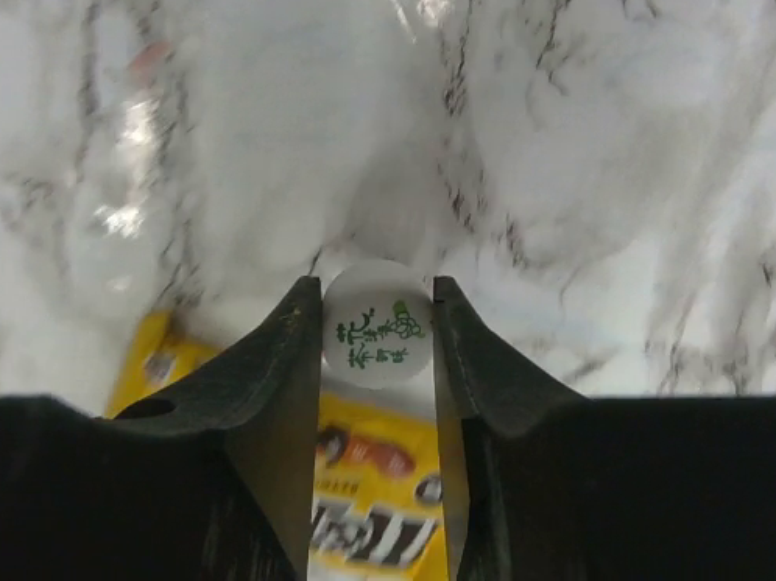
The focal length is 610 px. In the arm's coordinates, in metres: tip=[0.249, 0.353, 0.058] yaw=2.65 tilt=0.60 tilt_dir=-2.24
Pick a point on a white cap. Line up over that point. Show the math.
White cap: at (377, 304)
Spot straight below the gripper: (379, 291)
Error right in the picture: about -0.001 m
Error up in the picture: about 0.003 m
Picture right, in the arm's axes = (cos(yaw), sin(yaw)) = (cos(2.65), sin(2.65)) = (-0.882, 0.472)
Picture up, in the arm's axes = (-sin(yaw), cos(yaw)) = (-0.472, -0.882)
Move = error right * picture right + error up * picture up = -0.001 * (-0.882, 0.472) + 0.003 * (-0.472, -0.882) = (-0.001, -0.003) m
Goal = tip + move = (0.249, 0.353) + (-0.001, -0.003) = (0.248, 0.350) m
Distance to move = sqrt((-0.001)^2 + (-0.003)^2) = 0.003 m
Lined up before the move (within 0.02 m)? 0.003 < 0.02, so yes
